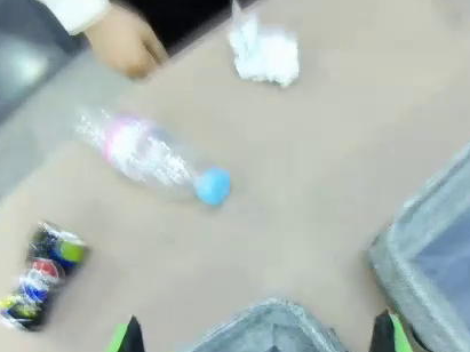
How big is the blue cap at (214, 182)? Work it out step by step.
Real size ≈ 3.1 cm
Edge pixels: (203, 200), (223, 170)
Size in pixels = √((223 - 203)² + (200 - 170)²) = 36 px
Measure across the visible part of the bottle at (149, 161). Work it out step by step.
Real size ≈ 5.4 cm
Edge pixels: (137, 180), (168, 134)
Size in pixels = √((168 - 137)² + (180 - 134)²) = 55 px
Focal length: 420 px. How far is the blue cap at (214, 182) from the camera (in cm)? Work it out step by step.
Distance = focal length · real size / size in pixels = 420 · 3.1 / 36 = 36.2 cm
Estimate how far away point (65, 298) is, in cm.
40.6
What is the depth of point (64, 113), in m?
1.600
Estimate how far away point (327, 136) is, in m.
0.382
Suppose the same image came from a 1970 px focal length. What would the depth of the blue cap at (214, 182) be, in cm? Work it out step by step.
Distance = focal length · real size / size in pixels = 1970 · 3.1 / 36 = 169.6 cm
